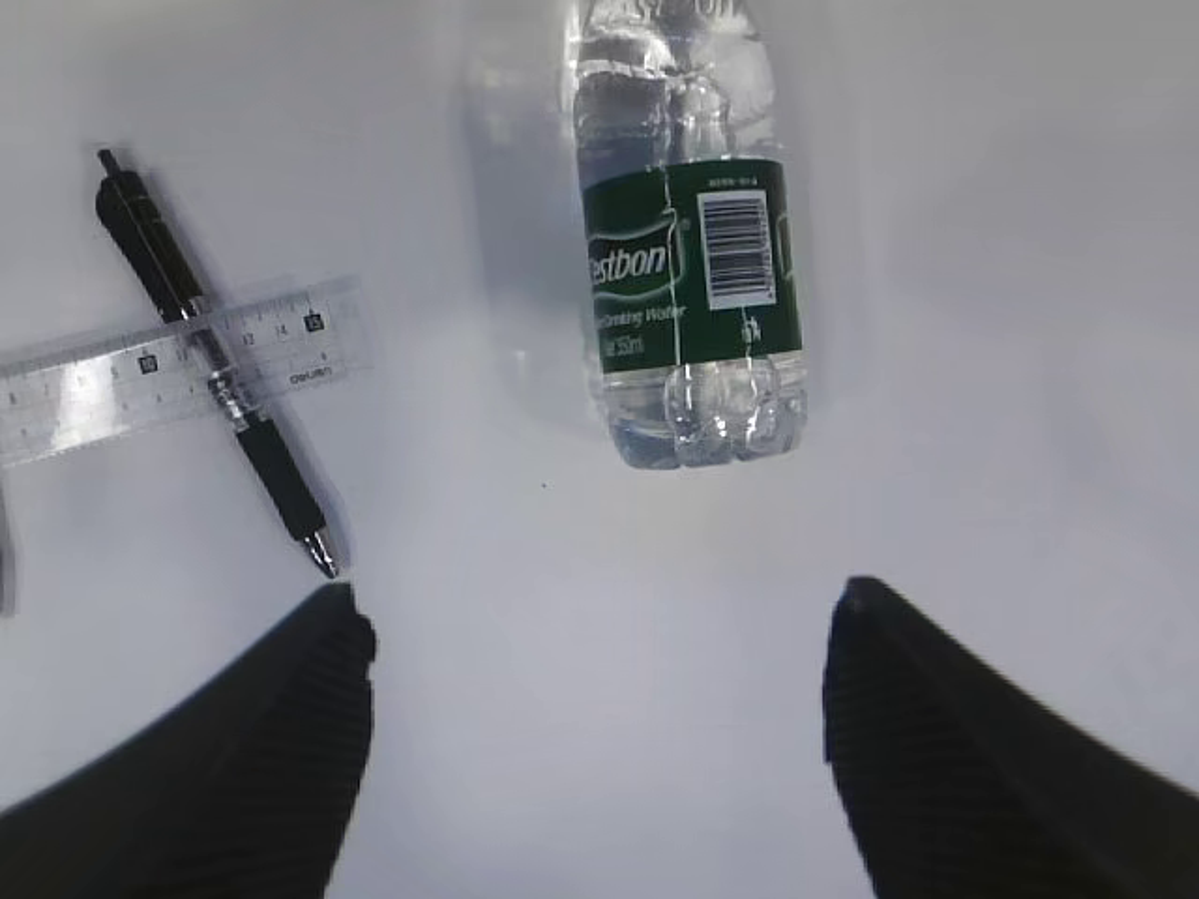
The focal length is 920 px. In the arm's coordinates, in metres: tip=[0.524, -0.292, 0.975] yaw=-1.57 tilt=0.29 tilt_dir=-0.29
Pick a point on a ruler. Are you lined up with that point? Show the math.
Ruler: pixel (88, 392)
Spot straight below the gripper: (536, 406)
Error right in the picture ≈ -0.134 m
Error up in the picture ≈ 0.007 m
Picture right, in the arm's axes = (cos(yaw), sin(yaw)) = (cos(-1.57), sin(-1.57)) = (0.001, -1.000)
Picture up, in the arm's axes = (-sin(yaw), cos(yaw)) = (1.000, 0.001)
Move = error right × picture right + error up × picture up = -0.134 × (0.001, -1.000) + 0.007 × (1.000, 0.001) = (0.007, 0.134) m
New position = tip + move = (0.524, -0.292) + (0.007, 0.134) = (0.531, -0.158) m
Distance to move = √(0.007² + 0.134²) = 0.134 m
Lined up (within 0.02 m)? 0.134 ≥ 0.02, so no
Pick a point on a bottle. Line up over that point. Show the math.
Bottle: pixel (680, 173)
Spot straight below the gripper: (536, 406)
Error right in the picture ≈ 0.037 m
Error up in the picture ≈ 0.070 m
Picture right, in the arm's axes = (cos(yaw), sin(yaw)) = (cos(-1.57), sin(-1.57)) = (0.001, -1.000)
Picture up, in the arm's axes = (-sin(yaw), cos(yaw)) = (1.000, 0.001)
Move = error right × picture right + error up × picture up = 0.037 × (0.001, -1.000) + 0.070 × (1.000, 0.001) = (0.070, -0.037) m
New position = tip + move = (0.524, -0.292) + (0.070, -0.037) = (0.594, -0.329) m
Distance to move = √(0.070² + (-0.037)²) = 0.079 m
Already lined up (within 0.02 m)? 0.079 ≥ 0.02, so no
